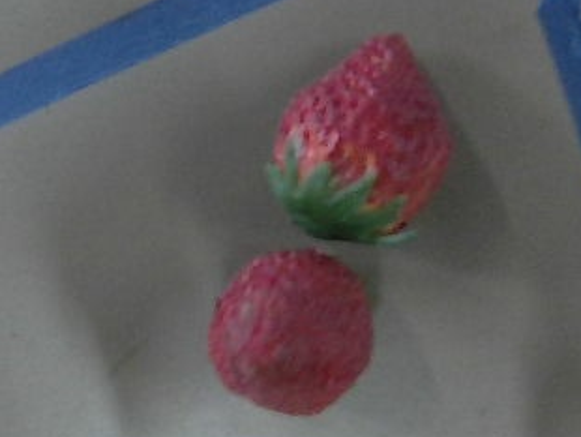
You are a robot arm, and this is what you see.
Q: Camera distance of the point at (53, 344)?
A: Close to 0.180 m.
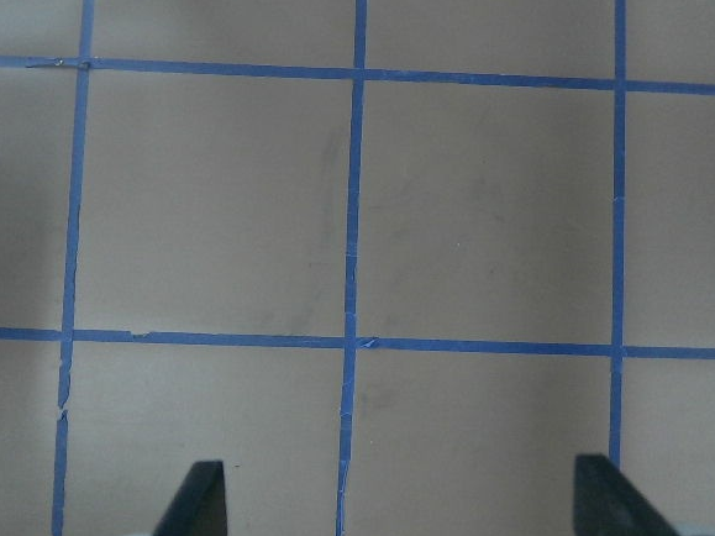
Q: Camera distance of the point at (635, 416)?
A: Close to 0.507 m.
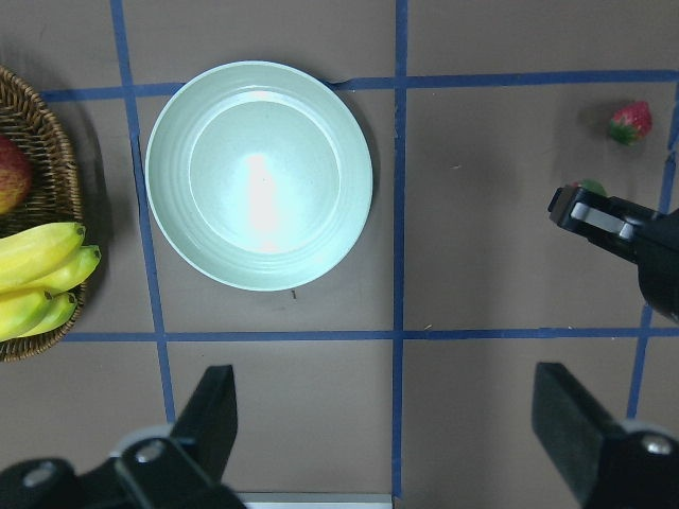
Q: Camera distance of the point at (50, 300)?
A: Close to 0.415 m.
